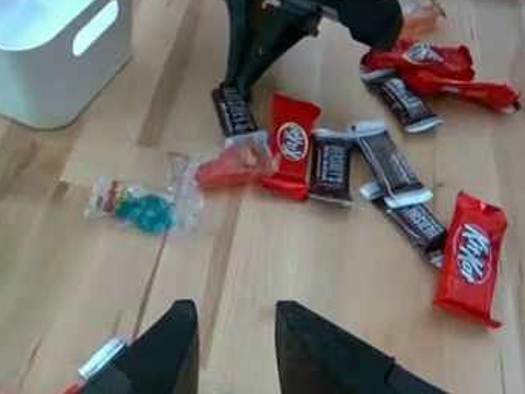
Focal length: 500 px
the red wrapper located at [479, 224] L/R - Right
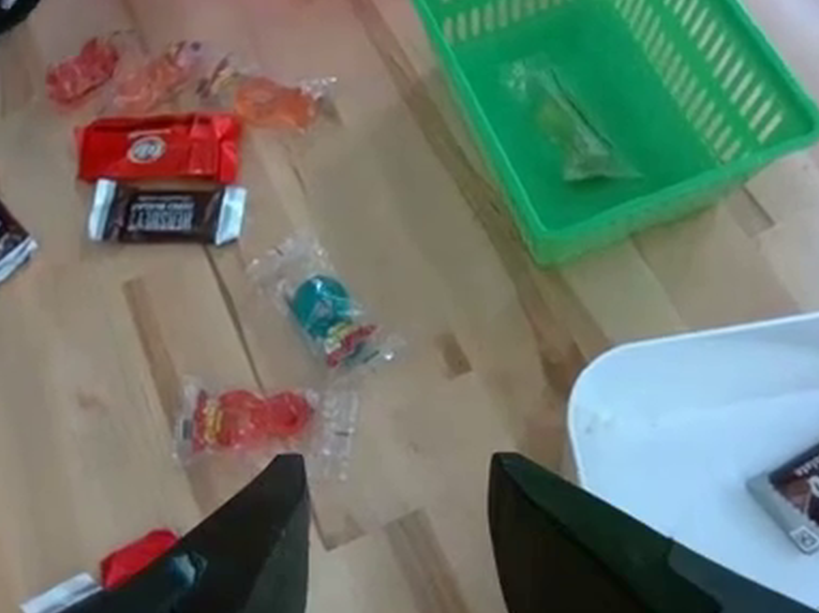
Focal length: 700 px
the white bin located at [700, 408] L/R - Right
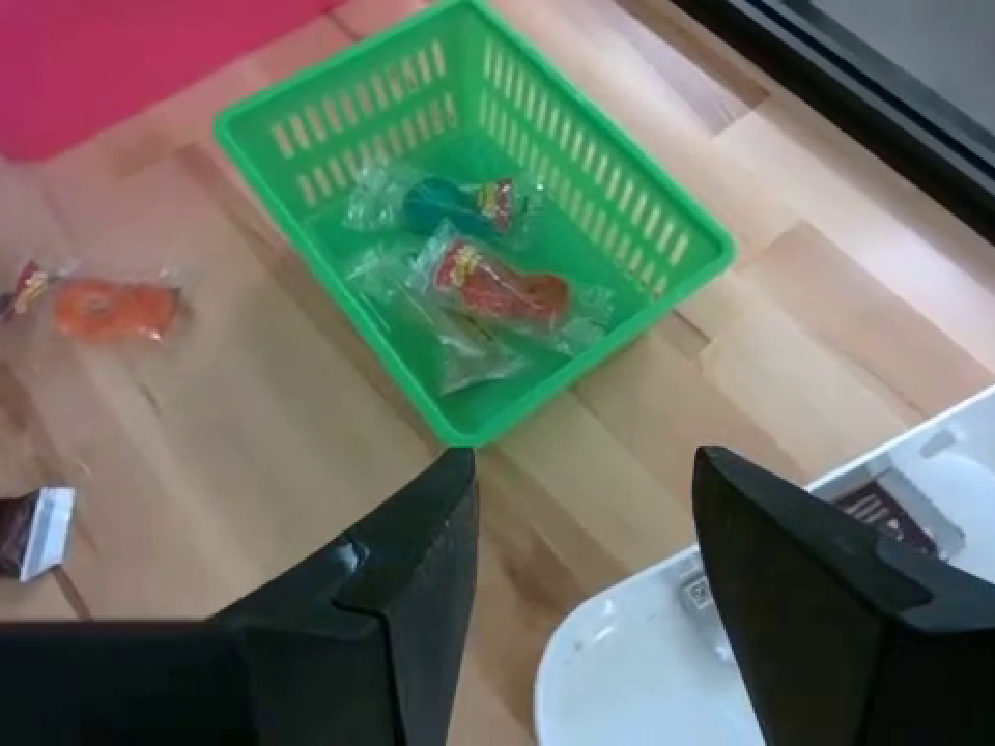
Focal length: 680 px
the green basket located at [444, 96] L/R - Left
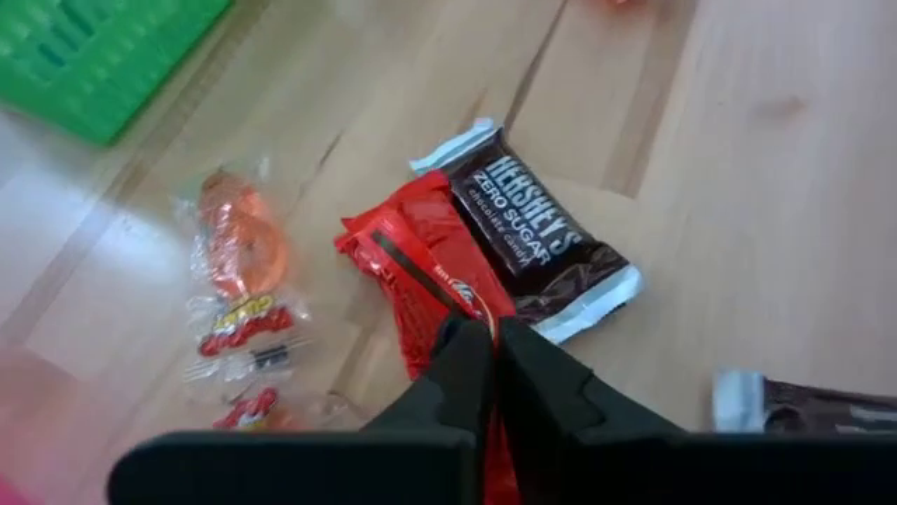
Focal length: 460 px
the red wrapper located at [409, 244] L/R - Left
